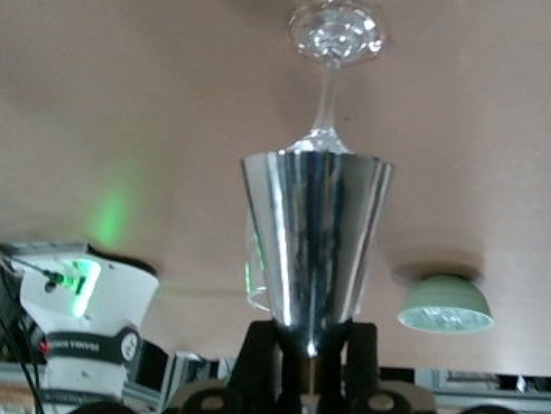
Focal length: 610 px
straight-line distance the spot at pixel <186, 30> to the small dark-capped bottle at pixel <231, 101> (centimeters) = small dark-capped bottle not visible
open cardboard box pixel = not in this picture
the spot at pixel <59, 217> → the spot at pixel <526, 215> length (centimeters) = 57.9
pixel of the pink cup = not visible
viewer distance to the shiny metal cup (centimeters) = 14.5
